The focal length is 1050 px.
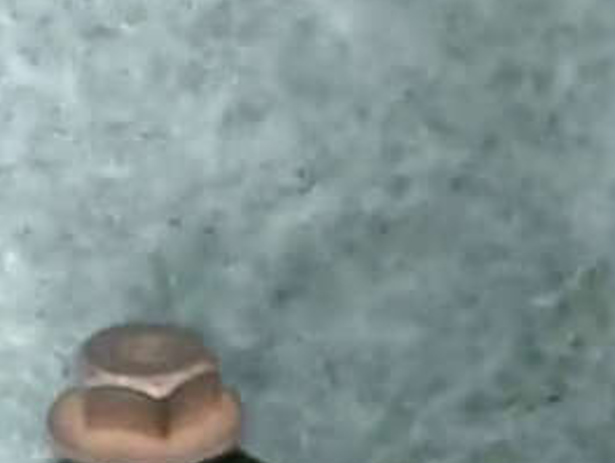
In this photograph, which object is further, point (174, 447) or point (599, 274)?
point (599, 274)

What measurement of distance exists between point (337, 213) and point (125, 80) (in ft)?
0.109

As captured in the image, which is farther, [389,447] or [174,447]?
[389,447]

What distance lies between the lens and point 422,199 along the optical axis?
14.5 cm

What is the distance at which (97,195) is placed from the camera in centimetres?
13.9

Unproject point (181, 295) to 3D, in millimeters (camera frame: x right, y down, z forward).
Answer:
(-17, 8, 140)

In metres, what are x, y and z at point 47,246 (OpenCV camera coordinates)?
(-0.034, 0.002, 0.138)

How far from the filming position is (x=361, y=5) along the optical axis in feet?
0.479

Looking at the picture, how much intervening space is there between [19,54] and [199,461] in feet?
0.200

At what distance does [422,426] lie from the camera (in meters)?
0.143

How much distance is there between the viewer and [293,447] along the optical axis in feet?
0.457

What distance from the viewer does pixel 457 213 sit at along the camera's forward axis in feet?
0.479

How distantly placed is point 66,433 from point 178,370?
0.57 inches

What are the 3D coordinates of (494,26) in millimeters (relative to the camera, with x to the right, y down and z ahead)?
(25, -27, 148)

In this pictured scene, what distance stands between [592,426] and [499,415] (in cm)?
1.3

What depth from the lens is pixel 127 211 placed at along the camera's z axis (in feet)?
0.458

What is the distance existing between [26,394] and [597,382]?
0.078 m

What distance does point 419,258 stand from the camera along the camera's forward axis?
5.70 inches

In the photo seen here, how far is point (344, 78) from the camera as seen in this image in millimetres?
145
